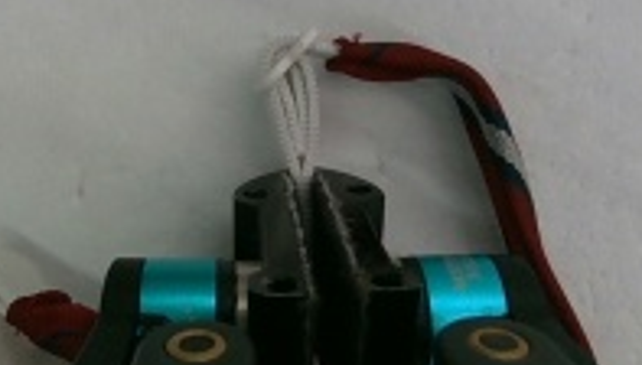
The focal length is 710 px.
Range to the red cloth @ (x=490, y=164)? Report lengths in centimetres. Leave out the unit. 11.2
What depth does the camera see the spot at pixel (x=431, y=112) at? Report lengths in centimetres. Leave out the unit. 11.3
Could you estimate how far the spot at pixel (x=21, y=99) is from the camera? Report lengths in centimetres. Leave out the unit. 10.7
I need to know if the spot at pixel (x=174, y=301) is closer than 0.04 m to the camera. no
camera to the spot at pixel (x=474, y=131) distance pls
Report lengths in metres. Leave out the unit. 0.113
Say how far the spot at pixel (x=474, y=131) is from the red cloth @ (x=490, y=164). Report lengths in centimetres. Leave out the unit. 0.6
